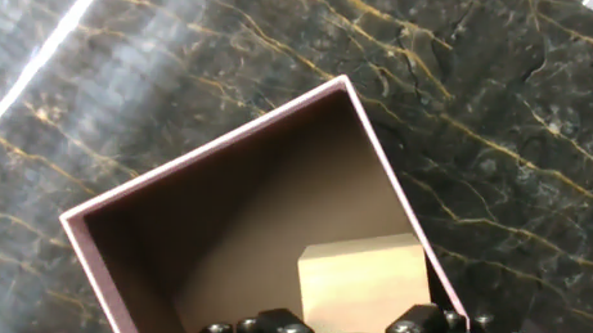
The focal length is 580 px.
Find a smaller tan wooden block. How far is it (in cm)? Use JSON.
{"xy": [363, 275], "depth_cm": 27.3}
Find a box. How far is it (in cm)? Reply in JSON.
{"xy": [192, 238], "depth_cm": 33.0}
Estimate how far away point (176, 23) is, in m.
0.34
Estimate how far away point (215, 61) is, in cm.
33.7
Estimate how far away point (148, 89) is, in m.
0.34
